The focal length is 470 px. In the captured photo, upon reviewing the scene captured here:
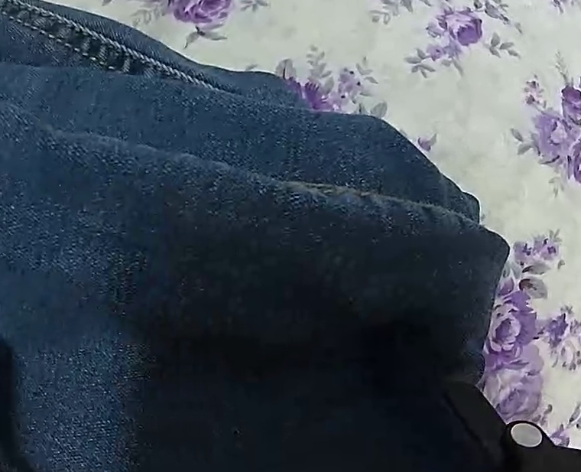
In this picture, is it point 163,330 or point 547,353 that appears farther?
point 547,353

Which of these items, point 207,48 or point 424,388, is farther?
point 207,48

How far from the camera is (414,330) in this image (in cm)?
11.0

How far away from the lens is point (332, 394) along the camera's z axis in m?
0.11

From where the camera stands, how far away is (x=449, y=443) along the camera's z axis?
0.278 feet

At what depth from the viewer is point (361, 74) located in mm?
151

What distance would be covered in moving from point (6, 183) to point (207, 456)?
78 millimetres

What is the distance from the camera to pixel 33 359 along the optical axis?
0.315 ft

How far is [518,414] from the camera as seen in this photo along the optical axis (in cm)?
13.8

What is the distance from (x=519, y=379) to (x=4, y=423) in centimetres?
15.2

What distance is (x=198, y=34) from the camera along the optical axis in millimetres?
144

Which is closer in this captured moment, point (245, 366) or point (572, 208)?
point (245, 366)

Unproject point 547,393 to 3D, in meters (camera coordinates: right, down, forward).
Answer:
(0.092, 0.054, 0.140)

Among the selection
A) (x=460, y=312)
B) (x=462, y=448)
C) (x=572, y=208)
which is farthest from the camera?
(x=572, y=208)

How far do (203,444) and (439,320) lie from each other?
0.204 feet

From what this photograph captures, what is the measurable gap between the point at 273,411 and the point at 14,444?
64 millimetres

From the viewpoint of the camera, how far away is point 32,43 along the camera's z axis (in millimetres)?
121

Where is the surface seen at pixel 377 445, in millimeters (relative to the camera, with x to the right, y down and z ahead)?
(23, 51, 107)

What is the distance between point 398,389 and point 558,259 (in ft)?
0.29

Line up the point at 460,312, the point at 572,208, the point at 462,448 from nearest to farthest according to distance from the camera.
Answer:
1. the point at 462,448
2. the point at 460,312
3. the point at 572,208

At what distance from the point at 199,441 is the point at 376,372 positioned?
0.04 meters

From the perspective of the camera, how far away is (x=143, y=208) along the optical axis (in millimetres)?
92

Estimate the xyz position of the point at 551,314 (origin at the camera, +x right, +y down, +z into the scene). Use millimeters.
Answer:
(92, 28, 145)
